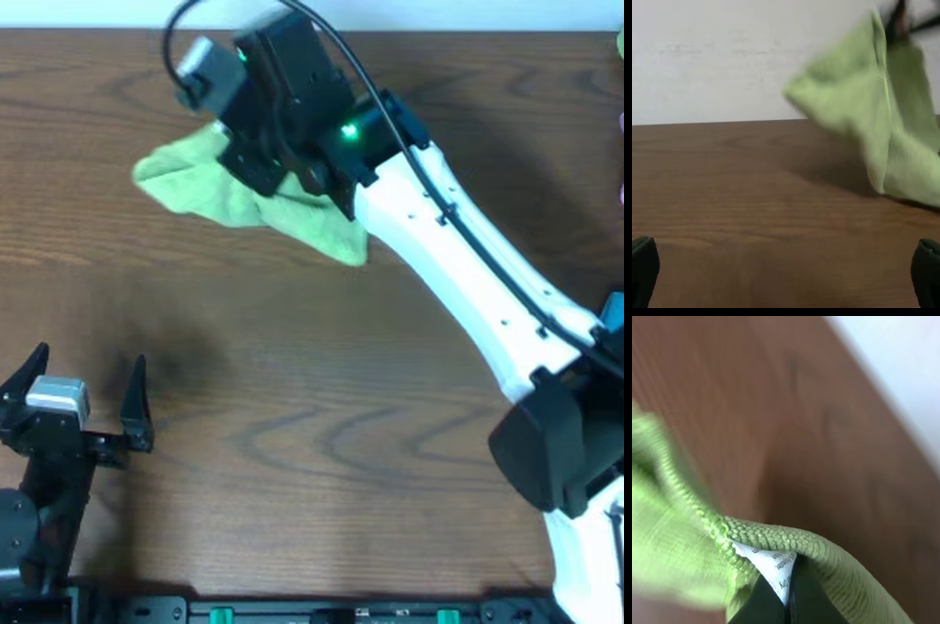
1. I need to center on the cloth seen at (892, 128). Shift left or right? Answer in a sentence.
Measured against the claw, the cloth seen at (892, 128) lies right.
2. What's the approach-axis offset to the cloth seen at (892, 128) from the fingertips? Roughly is fine. Answer in a sentence.
The fingertips would come level with the cloth seen at (892, 128) after a forward move of 0.24 metres.
